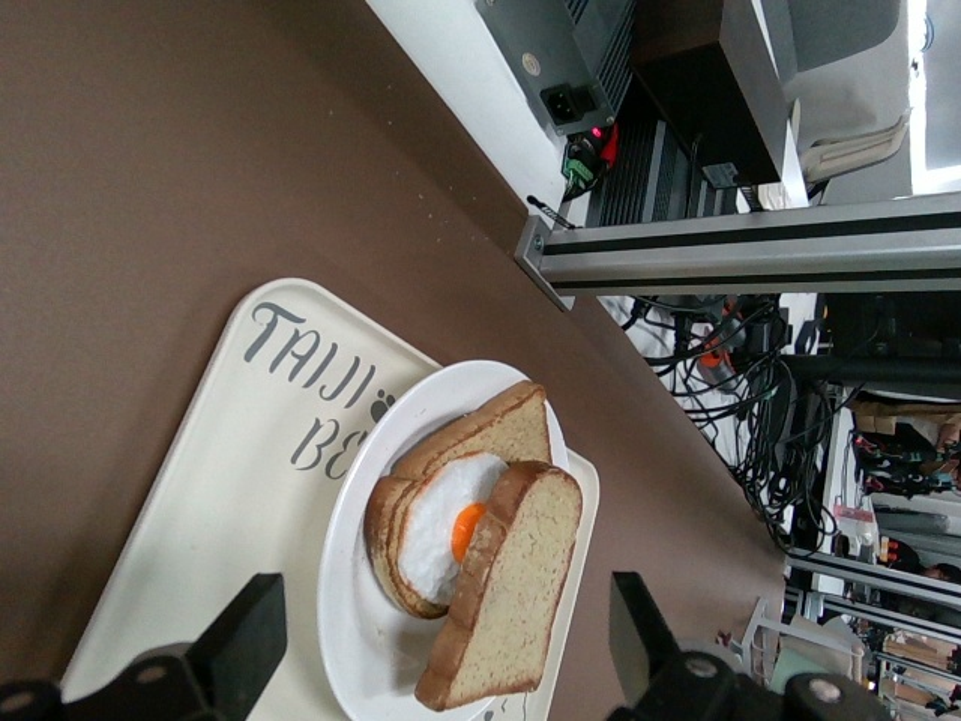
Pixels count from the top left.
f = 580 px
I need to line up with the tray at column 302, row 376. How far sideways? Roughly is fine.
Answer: The arm's lateral step to align the jaws with the tray is 3 inches to the left.
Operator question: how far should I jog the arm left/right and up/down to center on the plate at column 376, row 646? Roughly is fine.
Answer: The planar move that aligns the end effector with the plate is 2 inches to the left and 5 inches down.
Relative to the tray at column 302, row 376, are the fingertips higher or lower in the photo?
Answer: In the photo, the fingertips appear lower than the tray at column 302, row 376.
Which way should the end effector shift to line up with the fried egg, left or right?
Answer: The fried egg is positioned to the gripper's left.
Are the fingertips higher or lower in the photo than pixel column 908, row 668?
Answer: In the photo, the fingertips appear higher than pixel column 908, row 668.
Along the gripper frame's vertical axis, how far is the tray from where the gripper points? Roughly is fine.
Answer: In the gripper frame, the vertical correction needed to align with the tray is 2 inches up.
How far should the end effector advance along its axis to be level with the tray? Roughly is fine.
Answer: The forward offset of the tray from the gripper's fingertips along the tool axis is 5 inches.
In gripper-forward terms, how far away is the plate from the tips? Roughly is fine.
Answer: The remaining forward travel before the fingers are even with the plate is 7 inches.
